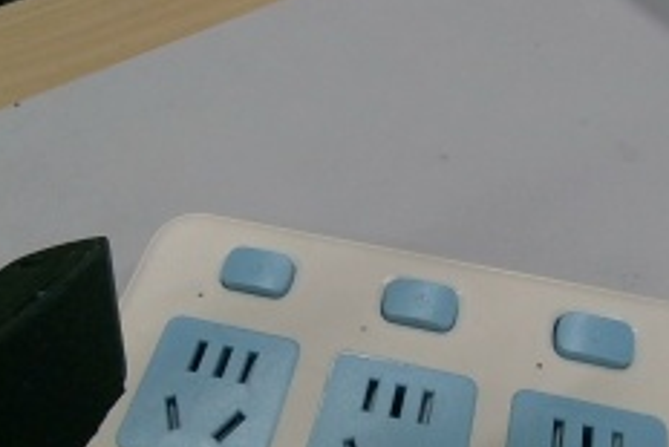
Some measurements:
To reach the blue switch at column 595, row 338, which vertical direction in the picture must the power strip travel?
up
Which direction, right or left, would a robot push the blue switch to get it to the power strip?
left
